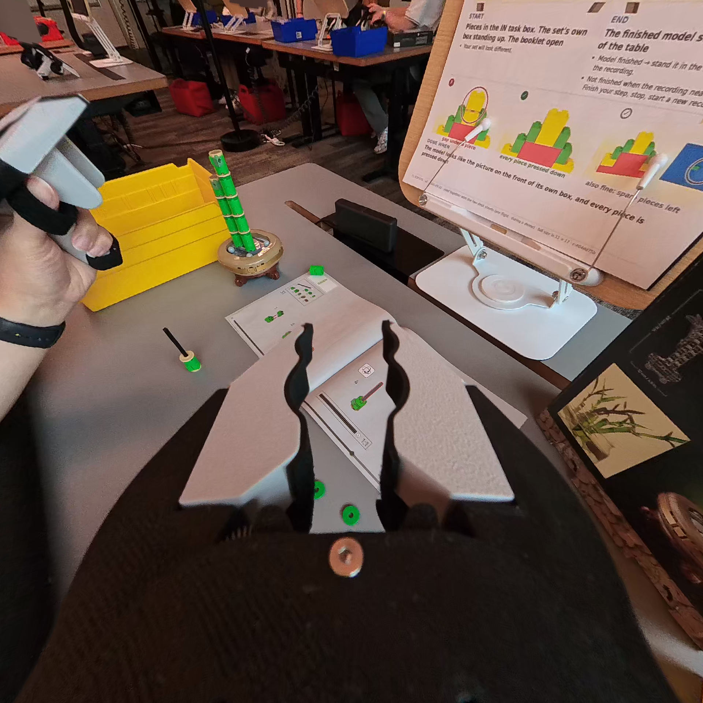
Please report the distance between the lens and pixel (683, 502). (in centimetres) Say it as you would aloud.
Twenty centimetres
From this vantage point, how far off is pixel (469, 472)? (in centimetres) Say it as you would aloud.
Seven centimetres
Camera-to-pixel (514, 489) range? (in centimetres) Say it as you would aloud.
Six centimetres
Less than 36 centimetres between the lens and pixel (604, 160)? Yes or no?
Yes
Estimate how far from the lens pixel (259, 225) is. (in centimetres) Say it as you would aloud.
Sixty-one centimetres
